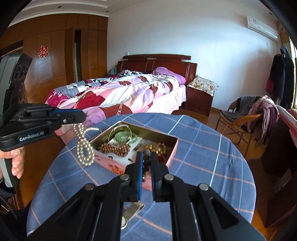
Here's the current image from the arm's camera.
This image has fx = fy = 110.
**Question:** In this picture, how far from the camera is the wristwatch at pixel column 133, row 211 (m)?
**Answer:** Approx. 0.16 m

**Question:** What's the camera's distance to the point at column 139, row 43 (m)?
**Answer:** Approx. 2.28 m

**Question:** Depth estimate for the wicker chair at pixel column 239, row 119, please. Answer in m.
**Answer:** Approx. 0.72 m

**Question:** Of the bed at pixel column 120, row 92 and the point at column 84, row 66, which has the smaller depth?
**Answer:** The bed at pixel column 120, row 92

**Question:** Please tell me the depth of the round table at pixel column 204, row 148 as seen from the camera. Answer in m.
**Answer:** Approx. 0.31 m

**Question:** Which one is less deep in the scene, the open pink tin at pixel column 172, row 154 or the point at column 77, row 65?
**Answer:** The open pink tin at pixel column 172, row 154

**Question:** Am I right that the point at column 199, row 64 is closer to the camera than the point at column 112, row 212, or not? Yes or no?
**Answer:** No

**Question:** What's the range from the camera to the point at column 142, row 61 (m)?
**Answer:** Approx. 2.32 m

